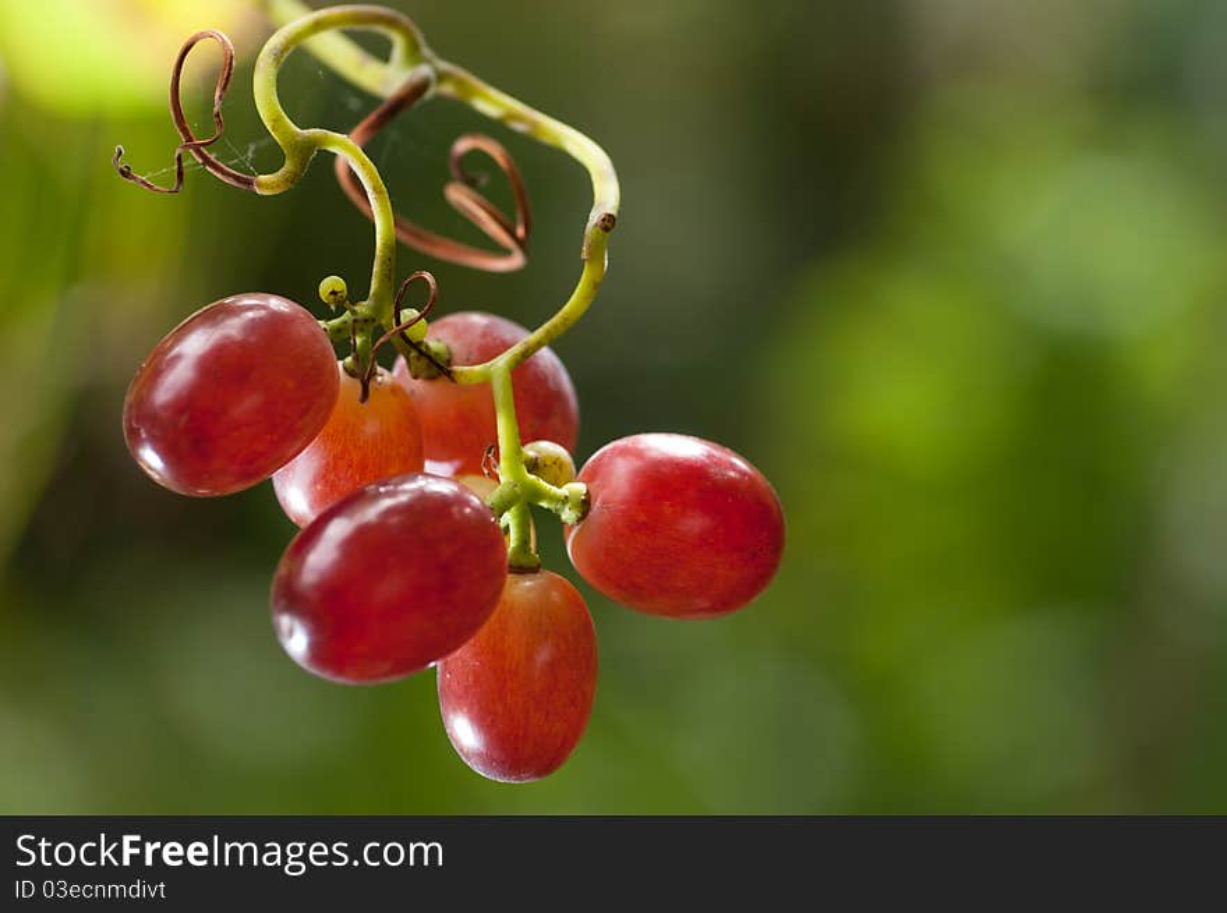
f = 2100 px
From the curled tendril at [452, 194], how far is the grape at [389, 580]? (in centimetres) 8.6 cm
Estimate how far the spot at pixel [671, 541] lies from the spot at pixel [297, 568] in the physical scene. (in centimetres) 3.9 cm
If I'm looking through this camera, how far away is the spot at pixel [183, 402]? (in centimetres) 19.3 cm
